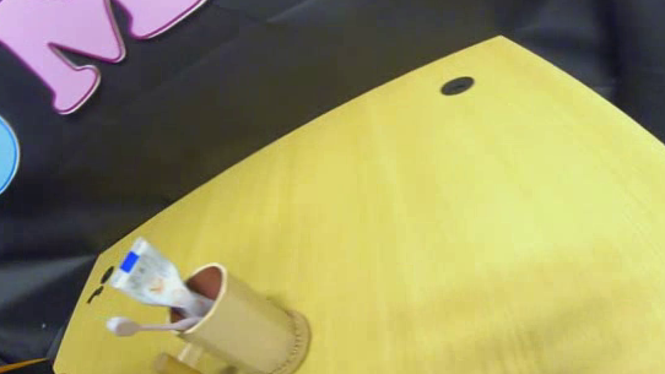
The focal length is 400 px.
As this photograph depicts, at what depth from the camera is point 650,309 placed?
0.192 meters

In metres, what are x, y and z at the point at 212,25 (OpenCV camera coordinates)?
(-0.199, -0.311, 0.588)

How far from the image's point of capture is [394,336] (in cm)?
30.5

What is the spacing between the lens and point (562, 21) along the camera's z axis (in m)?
0.591

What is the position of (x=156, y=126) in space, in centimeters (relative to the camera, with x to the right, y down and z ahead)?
(-33.5, -13.9, 69.7)

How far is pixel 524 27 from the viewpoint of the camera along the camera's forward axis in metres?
0.646

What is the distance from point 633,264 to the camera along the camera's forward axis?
0.744 feet

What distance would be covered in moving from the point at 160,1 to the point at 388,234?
54.1 centimetres

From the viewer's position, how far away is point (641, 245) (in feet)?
0.764

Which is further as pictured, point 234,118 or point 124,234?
point 124,234

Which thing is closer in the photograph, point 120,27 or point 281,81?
point 120,27

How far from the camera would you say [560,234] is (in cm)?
28.9

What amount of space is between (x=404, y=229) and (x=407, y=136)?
19.4 cm

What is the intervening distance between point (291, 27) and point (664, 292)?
2.142ft

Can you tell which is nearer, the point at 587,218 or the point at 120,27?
the point at 587,218

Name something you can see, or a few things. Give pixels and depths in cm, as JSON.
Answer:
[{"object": "round coaster", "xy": [299, 345], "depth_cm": 34.7}, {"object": "cup", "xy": [244, 331], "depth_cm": 31.3}, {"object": "toothpaste tube", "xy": [146, 274], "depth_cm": 30.2}]

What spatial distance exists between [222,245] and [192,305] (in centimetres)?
27.0

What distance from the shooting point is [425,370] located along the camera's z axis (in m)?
0.263
